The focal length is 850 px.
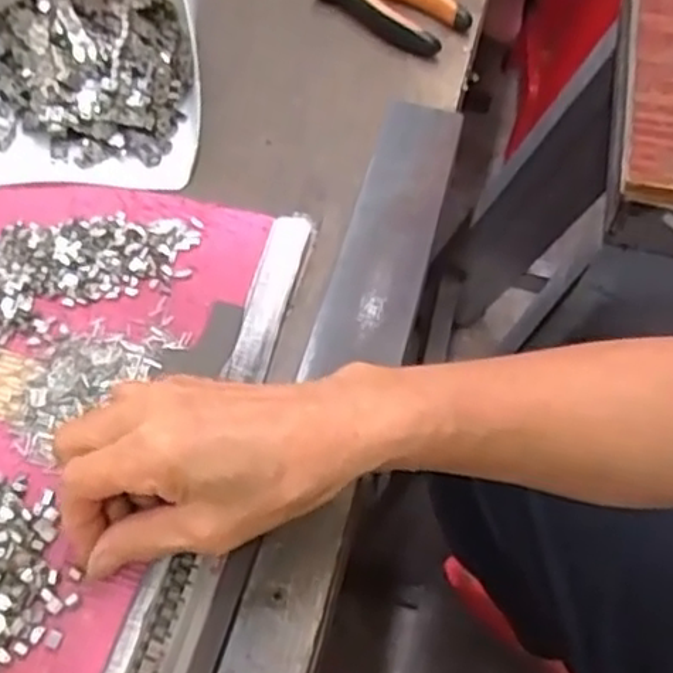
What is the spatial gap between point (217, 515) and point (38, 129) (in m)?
0.298

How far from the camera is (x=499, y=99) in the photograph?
1587mm

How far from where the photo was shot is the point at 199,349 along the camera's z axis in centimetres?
43.4

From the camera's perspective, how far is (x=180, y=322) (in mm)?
441

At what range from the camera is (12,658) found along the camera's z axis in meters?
0.346

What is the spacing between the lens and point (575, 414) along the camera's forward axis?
0.364 m

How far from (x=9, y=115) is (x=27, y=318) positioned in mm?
157

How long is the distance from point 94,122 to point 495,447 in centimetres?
31.3

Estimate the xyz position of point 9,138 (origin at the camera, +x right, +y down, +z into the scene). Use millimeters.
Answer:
(-202, -123, 506)

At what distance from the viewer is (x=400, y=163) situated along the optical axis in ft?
1.694

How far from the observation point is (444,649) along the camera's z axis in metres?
1.056

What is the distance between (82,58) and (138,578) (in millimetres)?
312

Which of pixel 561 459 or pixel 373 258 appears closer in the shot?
pixel 561 459

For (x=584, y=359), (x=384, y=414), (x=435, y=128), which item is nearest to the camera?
(x=384, y=414)

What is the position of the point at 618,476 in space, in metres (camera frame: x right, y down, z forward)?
(0.121, 0.060, 0.379)

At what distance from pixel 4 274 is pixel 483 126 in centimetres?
129.2

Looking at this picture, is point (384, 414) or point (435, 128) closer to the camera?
point (384, 414)

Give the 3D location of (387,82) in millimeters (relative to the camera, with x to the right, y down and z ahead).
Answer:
(34, -170, 561)

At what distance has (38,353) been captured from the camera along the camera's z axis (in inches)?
16.76

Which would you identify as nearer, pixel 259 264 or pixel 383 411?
pixel 383 411

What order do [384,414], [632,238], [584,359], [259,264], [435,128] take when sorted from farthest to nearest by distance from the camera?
[632,238] → [435,128] → [259,264] → [584,359] → [384,414]

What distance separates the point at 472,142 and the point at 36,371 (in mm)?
1280

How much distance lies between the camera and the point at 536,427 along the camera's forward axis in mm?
362
